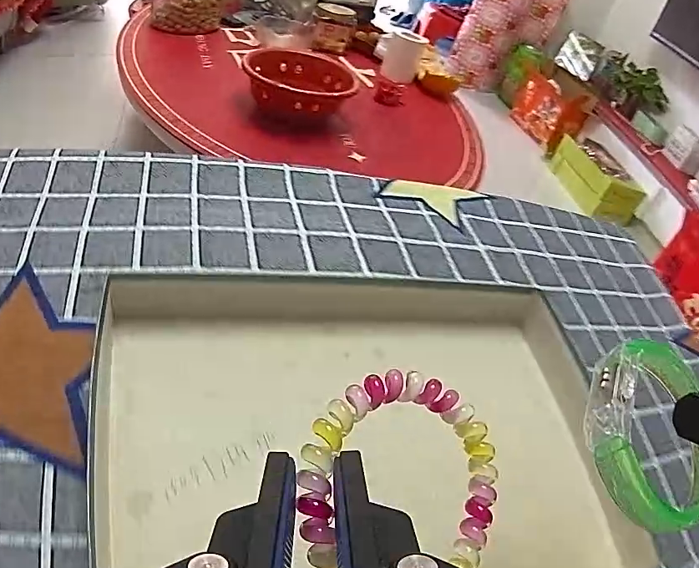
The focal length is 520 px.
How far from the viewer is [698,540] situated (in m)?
0.276

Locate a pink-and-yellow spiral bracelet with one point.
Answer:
[465,432]

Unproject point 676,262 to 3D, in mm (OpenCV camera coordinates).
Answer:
(1099, -97, 1482)

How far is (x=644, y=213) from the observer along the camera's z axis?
5.961 feet

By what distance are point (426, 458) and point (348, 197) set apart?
0.239 m

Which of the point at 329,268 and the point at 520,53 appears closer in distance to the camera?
the point at 329,268

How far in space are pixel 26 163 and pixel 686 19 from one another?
2420 millimetres

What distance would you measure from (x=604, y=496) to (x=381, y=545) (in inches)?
10.37

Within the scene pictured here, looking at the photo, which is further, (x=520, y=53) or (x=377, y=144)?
(x=520, y=53)

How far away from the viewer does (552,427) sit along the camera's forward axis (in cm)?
31.2

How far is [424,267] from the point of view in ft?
1.275

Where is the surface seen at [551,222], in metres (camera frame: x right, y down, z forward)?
(0.210, -0.067, 0.507)

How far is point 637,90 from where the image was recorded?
199.4 cm

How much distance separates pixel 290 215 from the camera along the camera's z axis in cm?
38.9

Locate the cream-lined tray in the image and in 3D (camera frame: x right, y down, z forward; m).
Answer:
(547,339), at (0.140, 0.037, 0.344)

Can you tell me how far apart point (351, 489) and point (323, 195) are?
0.344m

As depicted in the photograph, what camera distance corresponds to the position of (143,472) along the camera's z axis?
216 millimetres

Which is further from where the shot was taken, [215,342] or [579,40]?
[579,40]

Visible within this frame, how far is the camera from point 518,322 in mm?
366
